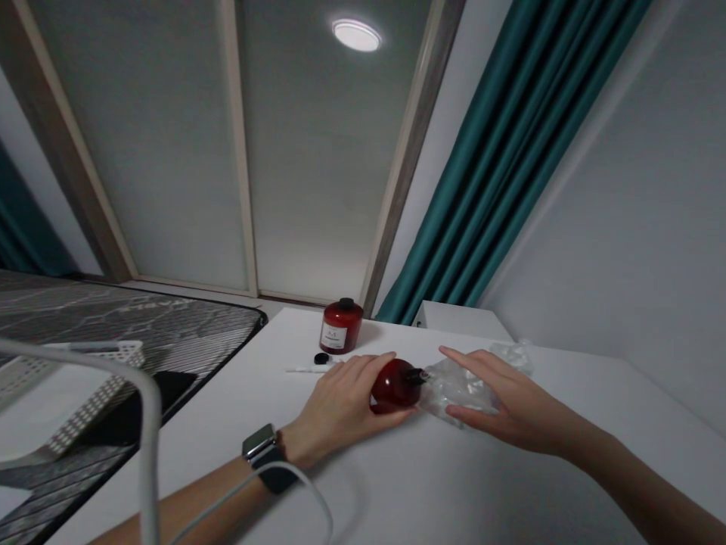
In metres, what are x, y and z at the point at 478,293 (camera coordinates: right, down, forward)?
(0.667, 0.158, 1.295)

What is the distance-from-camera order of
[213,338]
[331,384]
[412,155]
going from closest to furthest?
[331,384] < [213,338] < [412,155]

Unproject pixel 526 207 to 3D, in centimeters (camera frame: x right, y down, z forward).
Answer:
(71.8, -37.7, 97.0)

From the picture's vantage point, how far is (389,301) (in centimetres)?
147.9

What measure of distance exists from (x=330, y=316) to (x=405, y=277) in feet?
3.002

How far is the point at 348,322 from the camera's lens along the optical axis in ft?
1.452

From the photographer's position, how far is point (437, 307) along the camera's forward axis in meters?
1.222

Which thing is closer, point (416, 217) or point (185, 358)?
point (185, 358)

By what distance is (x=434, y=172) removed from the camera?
1023 mm

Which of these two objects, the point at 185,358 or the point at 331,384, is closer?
the point at 331,384

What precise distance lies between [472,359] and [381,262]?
3.735 ft

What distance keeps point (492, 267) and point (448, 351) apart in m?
1.067

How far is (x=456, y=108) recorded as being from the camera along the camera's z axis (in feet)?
2.912

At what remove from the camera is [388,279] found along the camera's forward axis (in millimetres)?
1416

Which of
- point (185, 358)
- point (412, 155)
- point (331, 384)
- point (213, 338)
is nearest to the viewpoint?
point (331, 384)

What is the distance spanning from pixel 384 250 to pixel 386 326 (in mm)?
844

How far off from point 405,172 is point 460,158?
0.882ft

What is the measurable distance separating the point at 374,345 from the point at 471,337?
0.256 meters

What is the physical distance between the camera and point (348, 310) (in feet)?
1.438

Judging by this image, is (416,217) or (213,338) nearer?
(213,338)

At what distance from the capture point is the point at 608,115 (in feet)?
2.774

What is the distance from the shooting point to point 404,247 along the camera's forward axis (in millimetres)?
1230

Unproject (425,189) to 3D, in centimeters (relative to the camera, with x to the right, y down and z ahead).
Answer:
(28.8, -49.8, 105.6)
